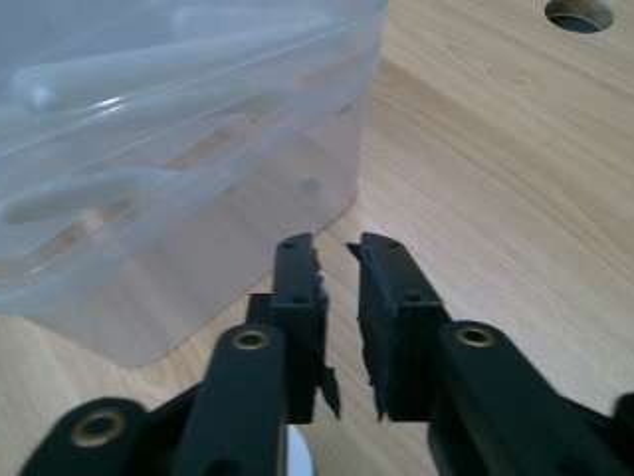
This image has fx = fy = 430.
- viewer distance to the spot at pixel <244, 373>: 6.4 cm.
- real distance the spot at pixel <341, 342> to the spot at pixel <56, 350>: 14.6 cm.
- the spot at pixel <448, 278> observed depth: 22.9 cm.
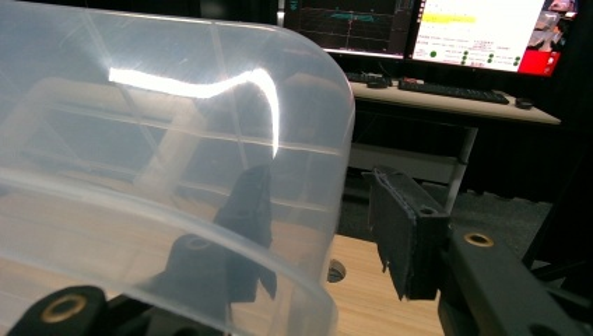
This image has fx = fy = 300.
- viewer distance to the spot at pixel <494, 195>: 206.6 cm.
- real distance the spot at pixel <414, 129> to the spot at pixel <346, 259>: 163.6 cm.
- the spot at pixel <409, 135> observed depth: 191.0 cm.
